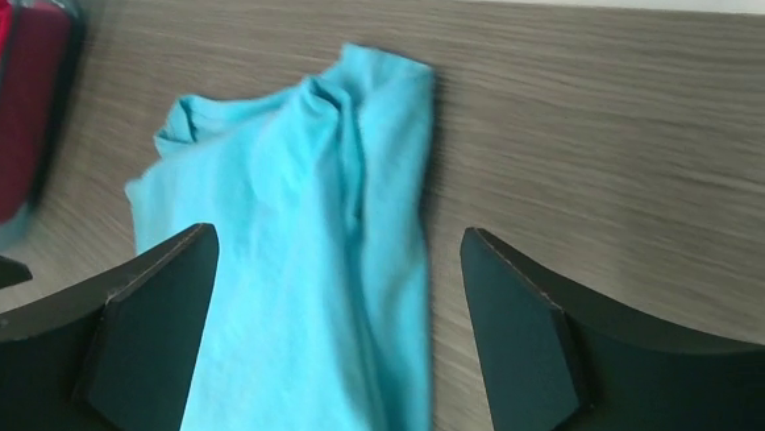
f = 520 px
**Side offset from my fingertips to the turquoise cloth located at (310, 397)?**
Left 12 mm.

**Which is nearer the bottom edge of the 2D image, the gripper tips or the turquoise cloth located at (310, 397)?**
The turquoise cloth located at (310, 397).

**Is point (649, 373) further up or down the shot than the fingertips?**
Down.

